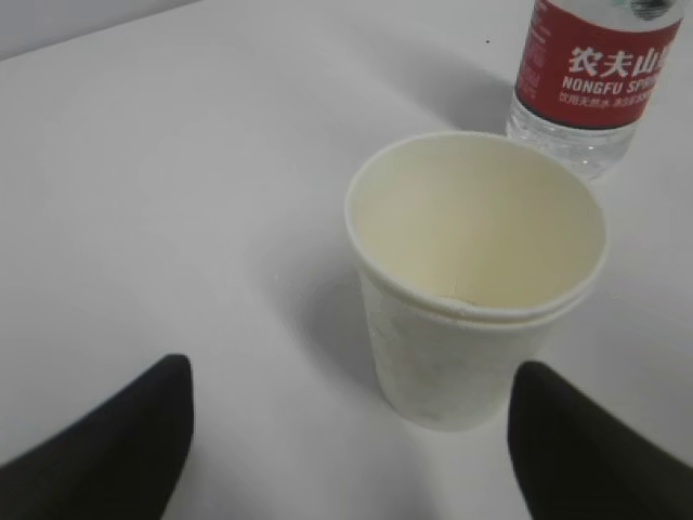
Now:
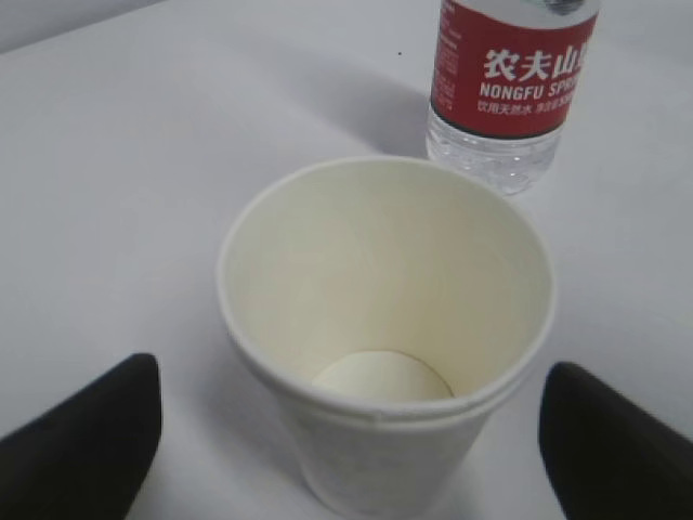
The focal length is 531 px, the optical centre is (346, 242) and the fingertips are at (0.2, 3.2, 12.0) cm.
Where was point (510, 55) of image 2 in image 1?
[594, 53]
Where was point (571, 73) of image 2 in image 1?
[650, 72]
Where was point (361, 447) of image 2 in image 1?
[440, 345]
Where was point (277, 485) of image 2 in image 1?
[356, 390]
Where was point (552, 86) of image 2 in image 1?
[631, 83]
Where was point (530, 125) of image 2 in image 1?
[606, 117]
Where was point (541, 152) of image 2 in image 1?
[615, 143]
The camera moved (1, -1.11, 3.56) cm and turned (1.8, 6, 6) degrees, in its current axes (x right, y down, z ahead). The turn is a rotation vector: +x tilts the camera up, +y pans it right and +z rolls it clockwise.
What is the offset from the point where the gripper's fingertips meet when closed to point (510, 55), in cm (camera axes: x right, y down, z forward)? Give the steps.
In image 1: (594, 53)
Lens distortion: small
Without the rotation = (594, 53) rotated by (-1.8, -6, -6) degrees = (508, 58)
Parallax in y = 58 − 55 = 3 px, too small to triangulate
Depth ≈ 20.6 cm
Right of the camera = (x − centre x) × depth / focal length = (510 − 346) × 20.6 / 531 = 6.4 cm
Down from the camera = (y − centre y) × depth / focal length = (55 − 242) × 20.6 / 531 = -7.3 cm
From the fingertips = (right, down, depth) − fingertips = (6.4, -7.3, 20.6) − (0.2, 3.2, 12.0) = (6.2, -10.5, 8.6) cm
Would closing now pinch that exact spot? no
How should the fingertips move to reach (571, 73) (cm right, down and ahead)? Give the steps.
In image 1: (650, 72)
Lens distortion: small, but the parallax is too slight for a reliable depth
Depth ≈ 21.5 cm
Right of the camera = (x − centre x) × depth / focal length = (571 − 346) × 21.5 / 531 = 9.1 cm
Down from the camera = (y − centre y) × depth / focal length = (73 − 242) × 21.5 / 531 = -6.8 cm
From the fingertips = (right, down, depth) − fingertips = (9.1, -6.8, 21.5) − (0.2, 3.2, 12.0) = (8.9, -10.0, 9.5) cm
Would closing now pinch that exact spot? no
